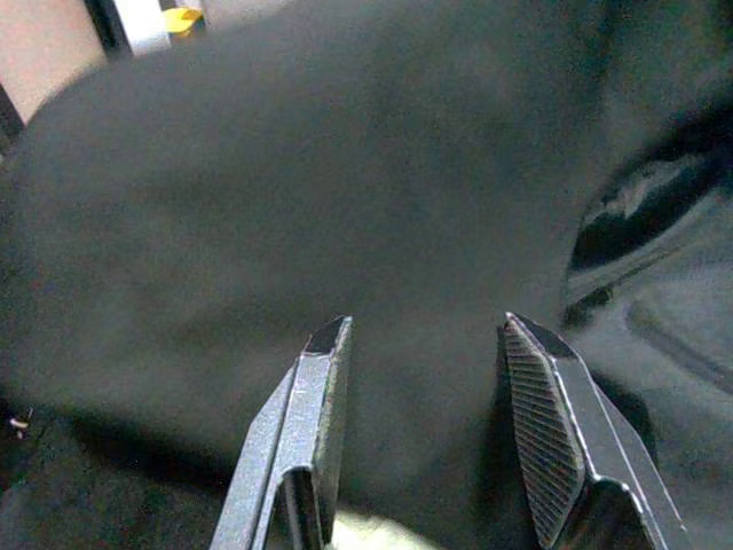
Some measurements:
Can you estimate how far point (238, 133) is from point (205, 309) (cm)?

4.2

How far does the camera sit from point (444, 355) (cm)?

10.6

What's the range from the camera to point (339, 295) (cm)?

10.8

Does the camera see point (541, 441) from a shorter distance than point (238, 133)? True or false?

True.

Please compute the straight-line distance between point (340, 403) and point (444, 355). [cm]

2.9

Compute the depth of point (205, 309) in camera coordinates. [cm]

10.2

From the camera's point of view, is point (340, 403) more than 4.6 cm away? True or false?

True.

